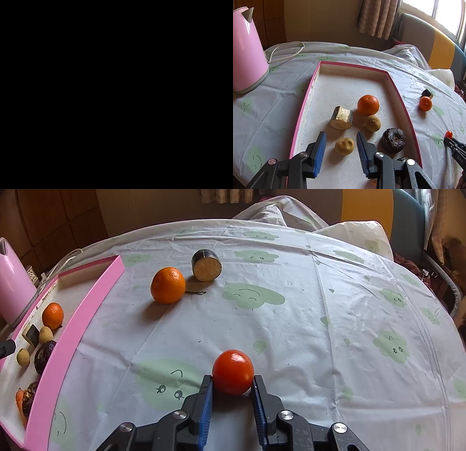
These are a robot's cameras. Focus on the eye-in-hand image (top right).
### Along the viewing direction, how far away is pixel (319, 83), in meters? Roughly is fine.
0.24 m

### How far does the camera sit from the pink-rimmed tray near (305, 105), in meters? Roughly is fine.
0.16 m

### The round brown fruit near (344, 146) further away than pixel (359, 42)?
no

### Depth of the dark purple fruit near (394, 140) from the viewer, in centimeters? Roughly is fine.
15 cm

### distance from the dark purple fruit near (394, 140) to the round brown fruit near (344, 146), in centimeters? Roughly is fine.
8 cm

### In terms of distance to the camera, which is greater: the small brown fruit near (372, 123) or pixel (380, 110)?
pixel (380, 110)

